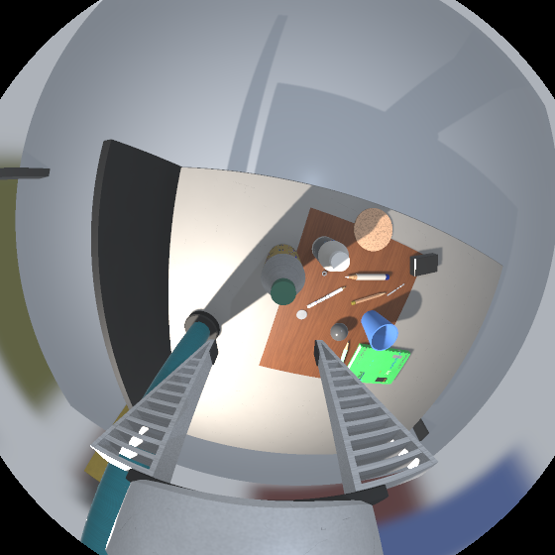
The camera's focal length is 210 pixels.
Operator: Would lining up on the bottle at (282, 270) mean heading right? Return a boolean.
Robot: true
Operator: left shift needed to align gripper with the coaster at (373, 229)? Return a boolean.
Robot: false
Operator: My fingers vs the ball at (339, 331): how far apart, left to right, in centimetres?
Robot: right 14.6 cm
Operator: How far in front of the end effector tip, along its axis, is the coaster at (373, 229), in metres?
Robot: 0.300 m
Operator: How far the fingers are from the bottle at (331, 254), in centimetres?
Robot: 21.6 cm
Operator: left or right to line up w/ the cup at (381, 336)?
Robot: right
